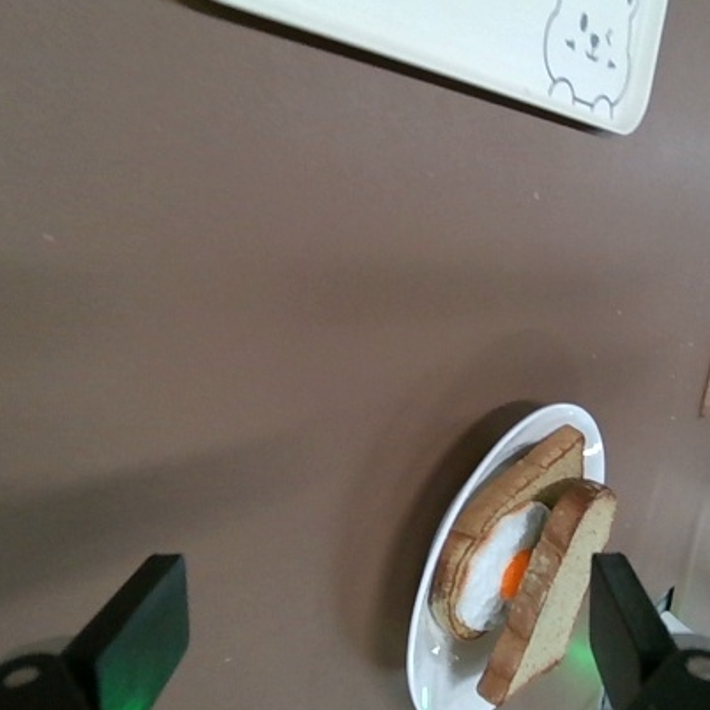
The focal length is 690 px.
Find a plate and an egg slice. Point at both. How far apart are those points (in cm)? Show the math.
Plate: at (445, 664), depth ≈ 44.8 cm
Egg slice: at (500, 558), depth ≈ 43.0 cm
Difference across the image ≈ 8.4 cm
Depth difference = 44.8 − 43.0 = 1.8 cm
Total distance = √(difference across the image² + depth difference²) = √(8.4² + 1.8²) = 8.6 cm
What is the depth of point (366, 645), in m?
0.395
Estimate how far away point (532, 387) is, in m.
0.481
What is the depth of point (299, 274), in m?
0.295
